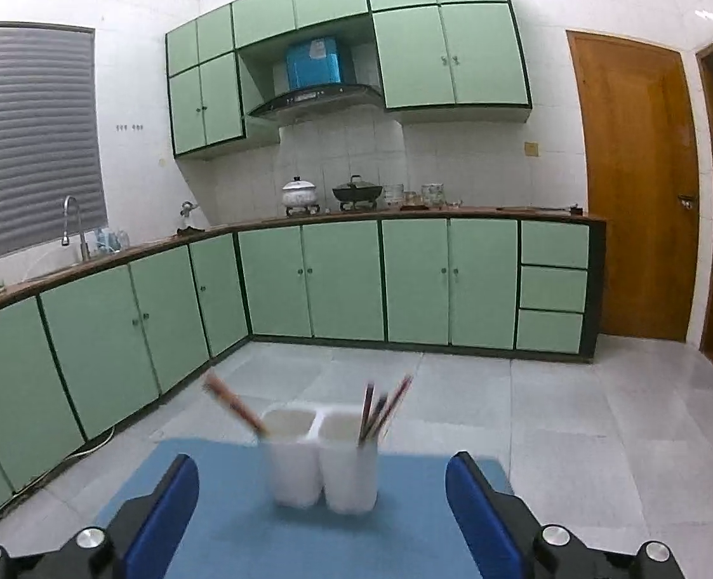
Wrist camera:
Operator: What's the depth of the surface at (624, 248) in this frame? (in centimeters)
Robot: The surface at (624, 248) sits about 212.2 cm away.
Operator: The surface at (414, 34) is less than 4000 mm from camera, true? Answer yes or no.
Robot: yes
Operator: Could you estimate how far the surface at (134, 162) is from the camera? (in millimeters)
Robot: Maybe 2185 mm.
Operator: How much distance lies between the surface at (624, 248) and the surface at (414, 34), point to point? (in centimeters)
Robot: My estimate is 180.6 cm.
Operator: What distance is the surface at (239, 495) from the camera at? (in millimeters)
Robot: I'd estimate 478 mm.
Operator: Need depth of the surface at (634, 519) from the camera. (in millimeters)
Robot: The surface at (634, 519) sits about 817 mm away.
